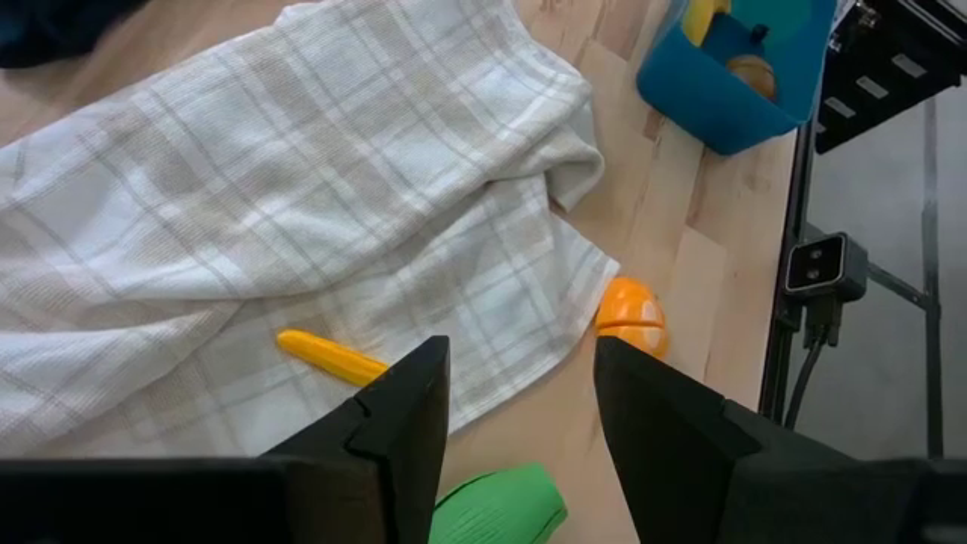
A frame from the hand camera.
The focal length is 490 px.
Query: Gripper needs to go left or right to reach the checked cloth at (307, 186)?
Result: left
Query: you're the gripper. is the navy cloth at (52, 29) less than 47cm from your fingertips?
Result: yes
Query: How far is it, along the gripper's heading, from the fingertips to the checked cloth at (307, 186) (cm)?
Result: 17.4cm
